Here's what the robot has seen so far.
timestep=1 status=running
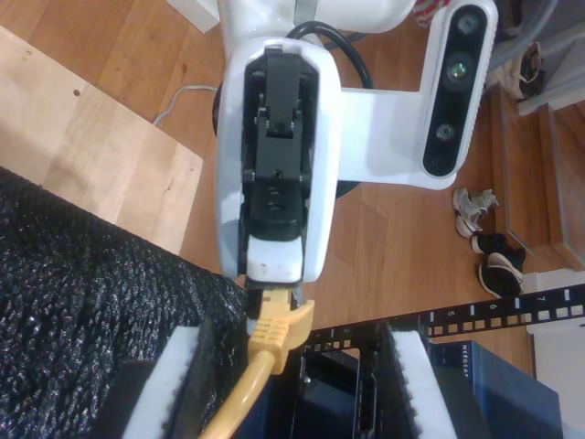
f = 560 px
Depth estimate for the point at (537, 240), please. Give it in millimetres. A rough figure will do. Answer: I'd say 3240 mm.
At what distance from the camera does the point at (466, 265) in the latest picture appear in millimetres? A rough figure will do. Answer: Close to 2999 mm.
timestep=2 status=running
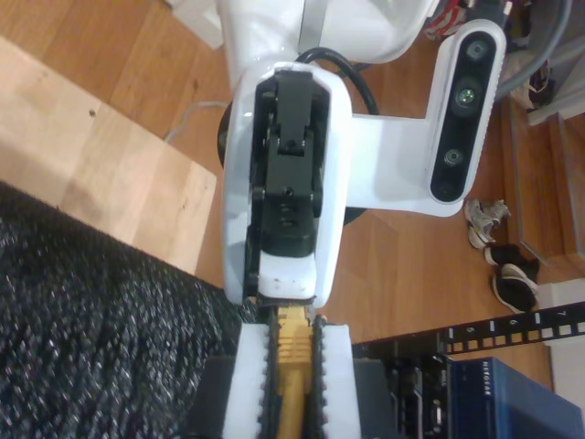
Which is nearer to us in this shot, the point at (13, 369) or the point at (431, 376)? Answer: The point at (13, 369), by the look of it.
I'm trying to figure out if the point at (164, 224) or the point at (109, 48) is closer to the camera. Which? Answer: The point at (164, 224), by the look of it.
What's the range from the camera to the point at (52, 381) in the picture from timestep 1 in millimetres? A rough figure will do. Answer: The point at (52, 381) in the picture from timestep 1 sits about 459 mm away.
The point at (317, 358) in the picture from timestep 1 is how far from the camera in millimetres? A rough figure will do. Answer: Roughly 719 mm from the viewpoint.
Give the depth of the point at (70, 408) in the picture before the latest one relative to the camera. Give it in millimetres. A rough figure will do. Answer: 465 mm, roughly.
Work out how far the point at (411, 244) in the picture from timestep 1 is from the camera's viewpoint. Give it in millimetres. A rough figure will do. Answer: 2634 mm, roughly.
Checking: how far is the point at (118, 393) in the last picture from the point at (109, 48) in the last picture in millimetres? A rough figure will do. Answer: About 1607 mm.
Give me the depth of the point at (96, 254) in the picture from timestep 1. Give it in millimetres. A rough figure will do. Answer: Roughly 508 mm.
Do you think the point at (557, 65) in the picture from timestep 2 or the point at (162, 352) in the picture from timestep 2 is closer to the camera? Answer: The point at (162, 352) in the picture from timestep 2.
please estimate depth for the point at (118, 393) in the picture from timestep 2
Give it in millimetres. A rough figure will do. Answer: It's roughly 201 mm from the lens.
